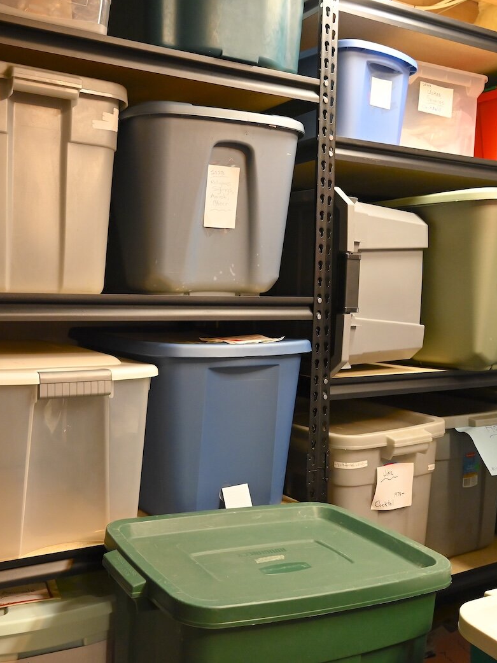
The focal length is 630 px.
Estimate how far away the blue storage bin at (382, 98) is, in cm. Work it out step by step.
Edge pixels: (376, 43), (377, 142)
True size ~ 27.4 cm
Size in pixels = sqrt((377 - 376)**2 + (142 - 43)**2) = 99 px
Distance from the camera = focal length * true size / size in pixels = 630 * 27.4 / 99 = 174.4 cm
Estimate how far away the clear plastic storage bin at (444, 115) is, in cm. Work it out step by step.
Edge pixels: (450, 68), (435, 151)
True size ~ 26.9 cm
Size in pixels = sqrt((450 - 435)**2 + (151 - 68)**2) = 84 px
Distance from the camera = focal length * true size / size in pixels = 630 * 26.9 / 84 = 201.8 cm
